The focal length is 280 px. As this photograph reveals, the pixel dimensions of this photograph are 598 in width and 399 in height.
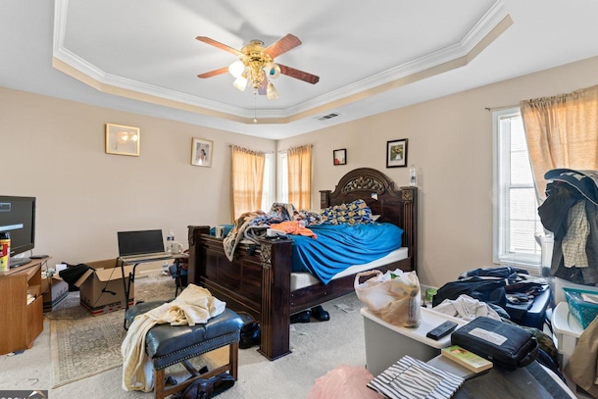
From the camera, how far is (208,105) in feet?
15.0

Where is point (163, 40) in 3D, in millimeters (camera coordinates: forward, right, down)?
(2784, -1361, -1590)

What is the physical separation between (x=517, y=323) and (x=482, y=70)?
2.55 meters

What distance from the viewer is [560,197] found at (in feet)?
5.83

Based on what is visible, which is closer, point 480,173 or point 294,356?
point 294,356

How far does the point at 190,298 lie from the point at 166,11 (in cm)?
236

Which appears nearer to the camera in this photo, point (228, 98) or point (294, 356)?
point (294, 356)

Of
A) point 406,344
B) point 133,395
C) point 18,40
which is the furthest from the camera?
point 18,40

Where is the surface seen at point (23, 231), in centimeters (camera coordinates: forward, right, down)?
(267, -267, 31)

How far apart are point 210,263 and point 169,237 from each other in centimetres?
140

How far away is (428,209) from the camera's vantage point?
12.6 feet

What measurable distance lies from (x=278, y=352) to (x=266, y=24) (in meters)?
2.84

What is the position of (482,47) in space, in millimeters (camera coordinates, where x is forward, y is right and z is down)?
(2601, 1727, -1426)

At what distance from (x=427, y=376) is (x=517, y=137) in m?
3.33

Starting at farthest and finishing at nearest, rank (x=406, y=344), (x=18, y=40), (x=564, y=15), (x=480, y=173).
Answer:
(x=480, y=173), (x=18, y=40), (x=564, y=15), (x=406, y=344)

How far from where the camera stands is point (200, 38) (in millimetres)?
2184

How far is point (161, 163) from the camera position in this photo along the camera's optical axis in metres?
4.72

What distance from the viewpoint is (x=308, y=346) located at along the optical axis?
2.34 meters

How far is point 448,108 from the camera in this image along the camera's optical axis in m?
3.66

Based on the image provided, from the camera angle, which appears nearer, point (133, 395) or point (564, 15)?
point (133, 395)

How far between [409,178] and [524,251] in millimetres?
1594

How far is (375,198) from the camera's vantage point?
431cm

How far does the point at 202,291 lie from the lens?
2089mm
